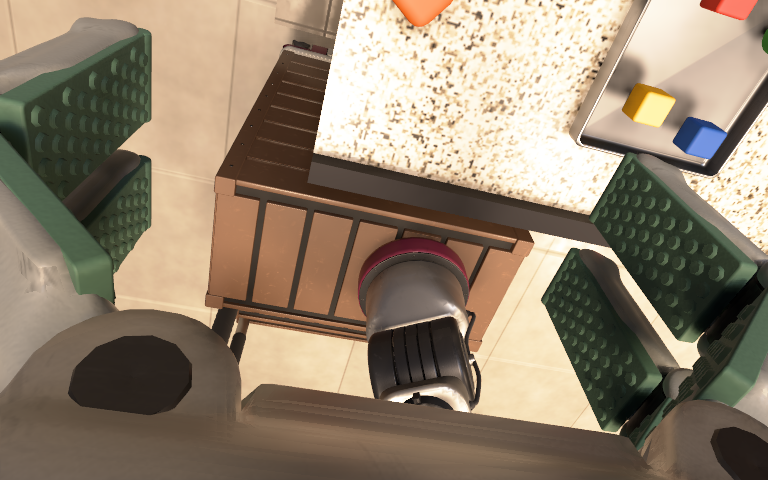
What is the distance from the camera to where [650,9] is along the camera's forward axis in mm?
539

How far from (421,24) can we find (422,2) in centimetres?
2.1

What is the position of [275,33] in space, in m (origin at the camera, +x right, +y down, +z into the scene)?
(-0.307, -0.585, 1.414)

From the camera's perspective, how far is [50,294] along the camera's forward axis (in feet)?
0.154

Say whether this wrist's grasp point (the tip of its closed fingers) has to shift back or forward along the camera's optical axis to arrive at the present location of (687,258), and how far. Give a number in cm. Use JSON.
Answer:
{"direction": "back", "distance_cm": 2.9}

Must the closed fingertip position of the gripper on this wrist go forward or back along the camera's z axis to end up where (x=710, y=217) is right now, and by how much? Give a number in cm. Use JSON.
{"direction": "back", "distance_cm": 2.9}

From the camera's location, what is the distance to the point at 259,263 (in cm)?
80.7

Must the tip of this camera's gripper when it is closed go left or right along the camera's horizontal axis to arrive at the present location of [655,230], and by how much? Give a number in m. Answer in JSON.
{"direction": "right", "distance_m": 0.060}

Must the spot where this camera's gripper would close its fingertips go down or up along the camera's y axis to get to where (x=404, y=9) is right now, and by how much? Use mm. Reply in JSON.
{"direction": "up", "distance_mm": 213}

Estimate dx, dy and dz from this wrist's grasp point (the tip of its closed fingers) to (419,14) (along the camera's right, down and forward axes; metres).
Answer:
(0.036, -0.207, 0.360)

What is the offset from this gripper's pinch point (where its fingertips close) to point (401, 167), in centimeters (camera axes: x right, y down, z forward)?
(2.3, -8.0, 51.7)

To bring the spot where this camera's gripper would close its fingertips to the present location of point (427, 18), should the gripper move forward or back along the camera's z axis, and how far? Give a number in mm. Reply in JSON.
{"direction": "forward", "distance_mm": 364}

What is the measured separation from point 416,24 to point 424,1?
2.4 cm

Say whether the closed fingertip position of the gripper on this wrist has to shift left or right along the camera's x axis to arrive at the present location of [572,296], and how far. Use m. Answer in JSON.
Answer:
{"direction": "right", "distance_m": 0.051}

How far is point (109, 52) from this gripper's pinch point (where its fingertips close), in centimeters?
6.5

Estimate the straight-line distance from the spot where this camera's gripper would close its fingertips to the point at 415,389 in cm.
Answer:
48.8

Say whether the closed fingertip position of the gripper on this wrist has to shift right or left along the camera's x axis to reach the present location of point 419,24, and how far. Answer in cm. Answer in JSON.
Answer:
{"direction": "right", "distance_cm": 3.6}

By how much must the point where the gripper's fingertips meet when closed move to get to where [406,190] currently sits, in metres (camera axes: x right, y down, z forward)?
(0.029, -0.050, 0.508)

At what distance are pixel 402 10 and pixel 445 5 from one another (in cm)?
4.2

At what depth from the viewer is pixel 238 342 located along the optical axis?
1388 mm
